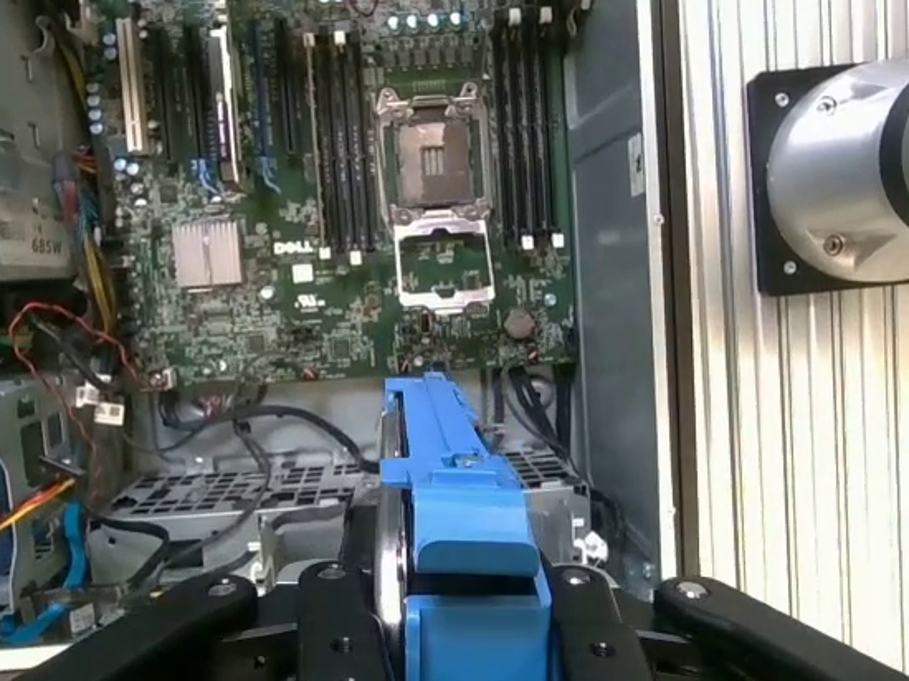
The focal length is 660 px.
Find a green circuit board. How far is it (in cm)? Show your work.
Pixel: (351, 176)
Opposite edges: (115, 178), (563, 145)
Apparent span = sqrt((563 - 115)**2 + (178 - 145)**2) = 449 px
Real span ~ 30.5 cm
Depth = focal length * real span / apparent span = 660 * 30.5 / 449 = 44.8 cm
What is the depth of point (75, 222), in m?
0.378
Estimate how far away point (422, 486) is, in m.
0.113
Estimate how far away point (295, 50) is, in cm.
43.7
